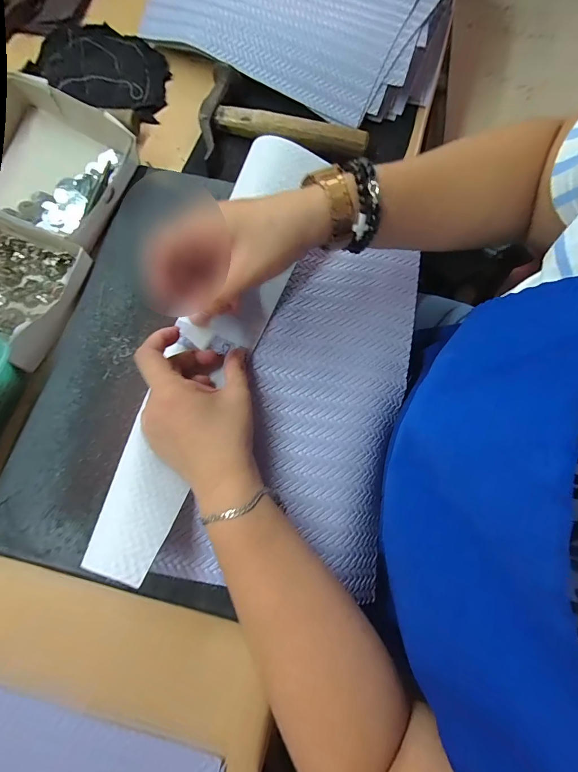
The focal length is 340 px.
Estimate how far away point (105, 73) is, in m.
0.432
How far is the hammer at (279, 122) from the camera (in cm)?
40.5
